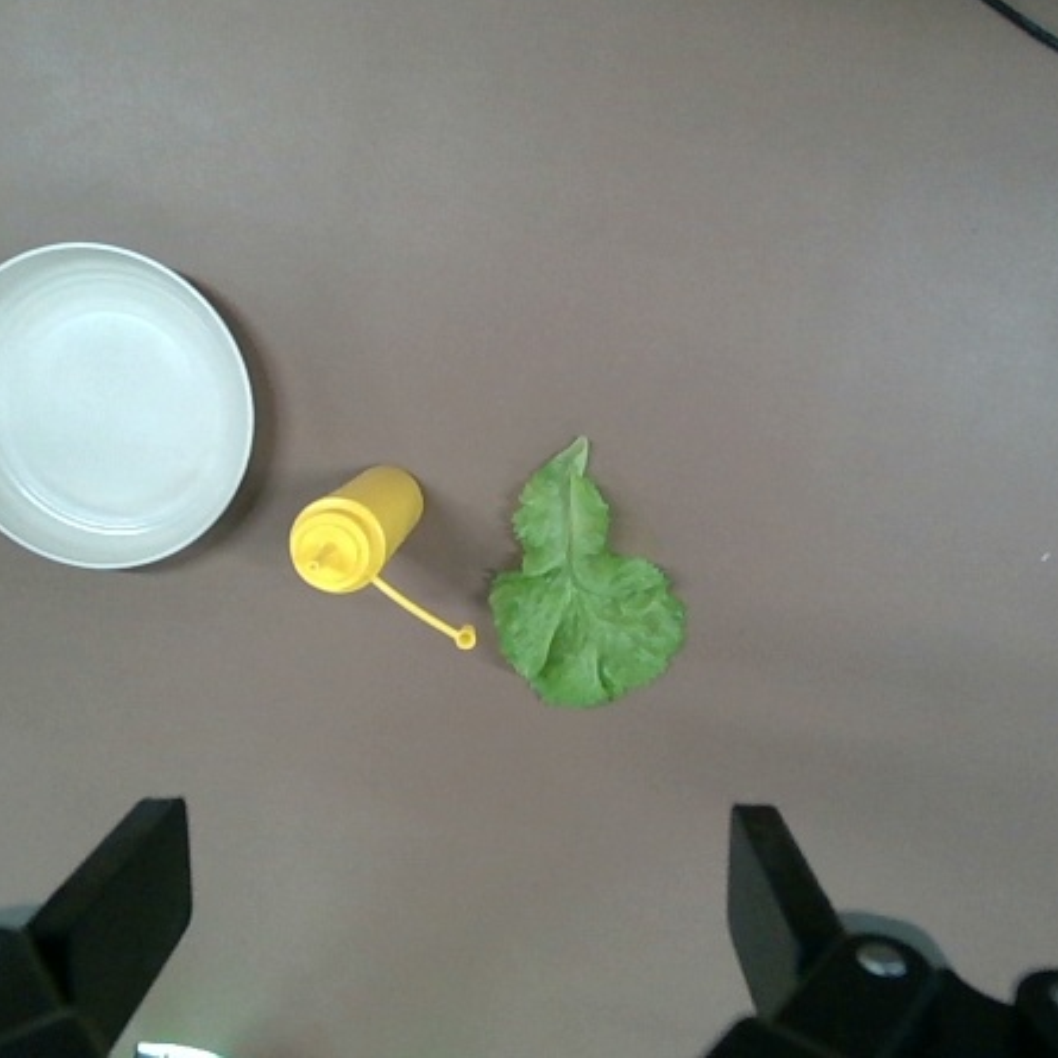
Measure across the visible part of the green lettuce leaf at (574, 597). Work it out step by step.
Real span ≈ 14.1 cm
Endpoints: (519, 504), (628, 690)
Span in pixels = √((628 - 519)² + (690 - 504)²) = 216 px
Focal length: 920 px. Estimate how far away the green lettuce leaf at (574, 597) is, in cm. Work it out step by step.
Depth = focal length × real span / span in pixels = 920 × 14.1 / 216 = 60.1 cm
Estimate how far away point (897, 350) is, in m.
0.560
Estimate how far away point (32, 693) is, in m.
0.614
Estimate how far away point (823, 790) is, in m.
0.608
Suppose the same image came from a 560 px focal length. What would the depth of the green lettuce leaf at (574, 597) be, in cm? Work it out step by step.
Depth = focal length × real span / span in pixels = 560 × 14.1 / 216 = 36.6 cm
